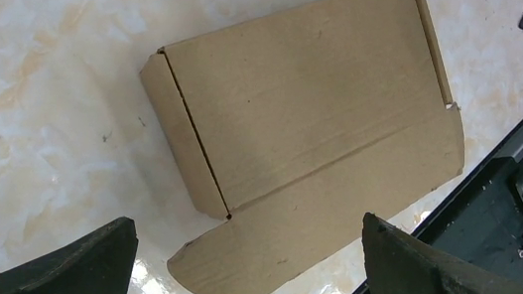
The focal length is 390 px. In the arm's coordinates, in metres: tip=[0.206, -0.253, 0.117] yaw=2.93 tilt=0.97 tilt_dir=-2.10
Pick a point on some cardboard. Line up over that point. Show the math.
Cardboard: at (309, 116)
Spot straight below the gripper: (182, 211)
Gap right in the picture ≈ 0.060 m
Gap up in the picture ≈ 0.055 m
Picture right, in the arm's axes = (cos(yaw), sin(yaw)) = (cos(2.93), sin(2.93)) = (-0.978, 0.210)
Picture up, in the arm's axes = (-sin(yaw), cos(yaw)) = (-0.210, -0.978)
Move = gap right · picture right + gap up · picture up = 0.060 · (-0.978, 0.210) + 0.055 · (-0.210, -0.978) = (-0.070, -0.041) m
Goal = tip + move = (0.206, -0.253) + (-0.070, -0.041) = (0.136, -0.294) m
Length of the move = √((-0.070)² + (-0.041)²) = 0.081 m
Lined up before moving (within 0.02 m)? 0.081 ≥ 0.02, so no
